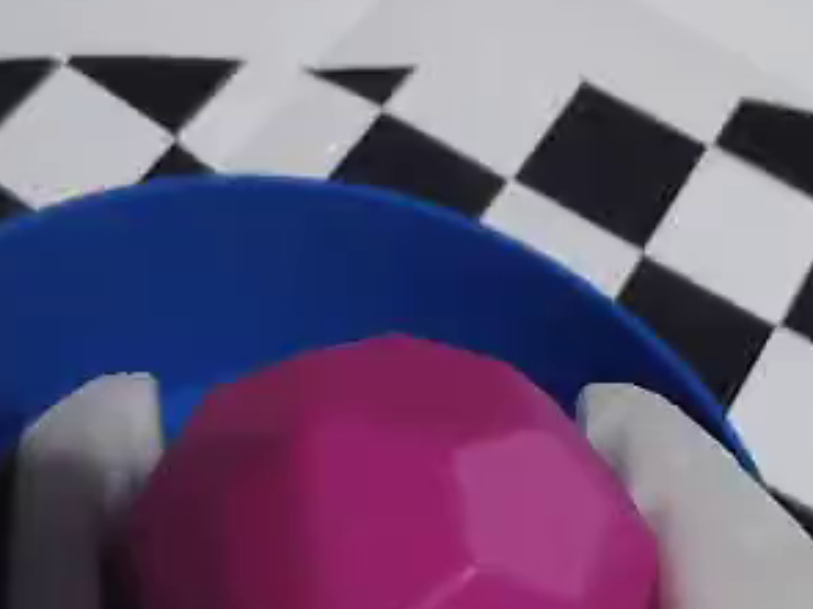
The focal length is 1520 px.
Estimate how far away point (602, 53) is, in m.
0.212
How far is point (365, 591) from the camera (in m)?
0.080
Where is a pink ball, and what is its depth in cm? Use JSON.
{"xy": [389, 569], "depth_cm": 8.1}
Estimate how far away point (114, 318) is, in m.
0.162
